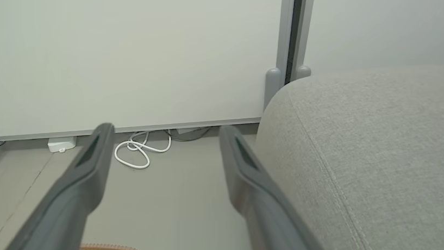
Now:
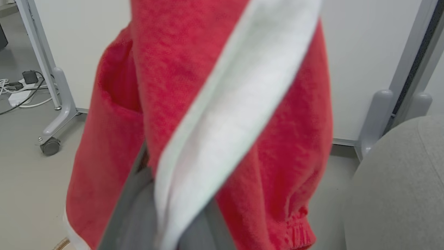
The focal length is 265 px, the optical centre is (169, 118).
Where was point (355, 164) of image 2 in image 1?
hidden
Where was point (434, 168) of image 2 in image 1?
[298, 118]
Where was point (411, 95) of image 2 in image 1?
[295, 70]
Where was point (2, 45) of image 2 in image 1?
out of view
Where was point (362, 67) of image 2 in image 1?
[251, 52]
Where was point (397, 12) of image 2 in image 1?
[266, 2]
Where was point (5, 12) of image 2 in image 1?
out of view
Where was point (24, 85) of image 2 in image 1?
out of view
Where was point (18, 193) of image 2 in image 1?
out of view
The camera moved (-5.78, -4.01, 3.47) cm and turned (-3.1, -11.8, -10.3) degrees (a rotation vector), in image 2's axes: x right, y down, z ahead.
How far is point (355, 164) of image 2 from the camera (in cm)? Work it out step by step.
Same point in image 1: hidden, so can't triangulate
Depth ≈ 74.5 cm
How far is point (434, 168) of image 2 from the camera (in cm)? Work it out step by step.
Same point in image 1: (298, 118)
Lens distortion: too large to triangulate
Depth ≈ 30.2 cm
